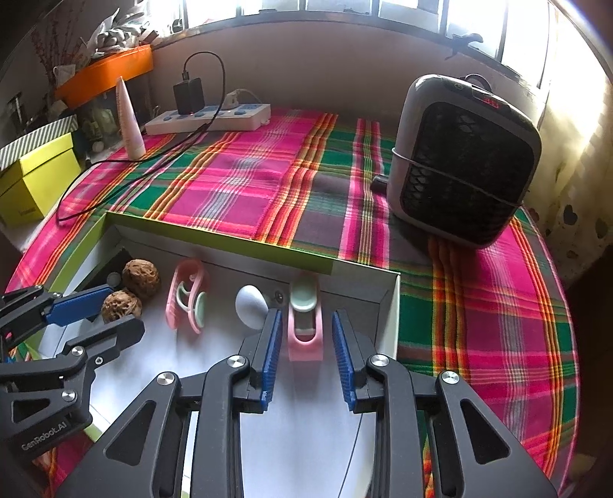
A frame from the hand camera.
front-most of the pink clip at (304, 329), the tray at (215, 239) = pink clip
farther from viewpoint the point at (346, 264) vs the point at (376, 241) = point at (376, 241)
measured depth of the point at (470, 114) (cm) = 10
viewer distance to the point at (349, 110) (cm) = 41
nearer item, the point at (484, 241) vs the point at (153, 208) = point at (484, 241)
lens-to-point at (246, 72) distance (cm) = 38
